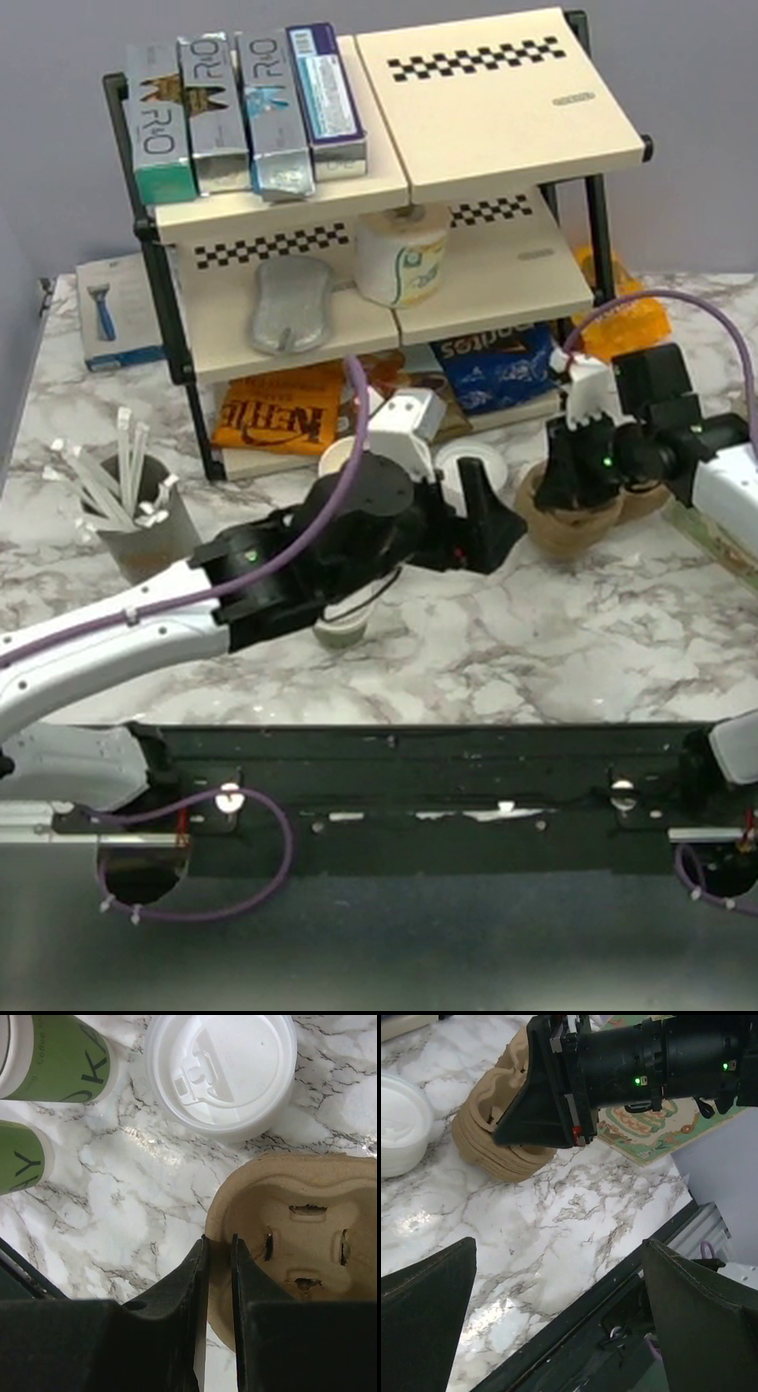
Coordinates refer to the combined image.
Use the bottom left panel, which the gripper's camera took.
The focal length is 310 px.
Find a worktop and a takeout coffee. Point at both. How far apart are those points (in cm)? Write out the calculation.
Worktop: at (123, 1195), depth ≈ 30.1 cm
Takeout coffee: at (9, 1160), depth ≈ 26.6 cm
Offset in the image plane ≈ 9.3 cm
Depth offset = 30.1 − 26.6 = 3.5 cm
Distance = √(offset in the image plane² + depth offset²) = √(9.3² + 3.5²) = 9.9 cm
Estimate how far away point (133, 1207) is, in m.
0.300
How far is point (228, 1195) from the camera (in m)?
0.144
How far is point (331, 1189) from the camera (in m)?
0.142
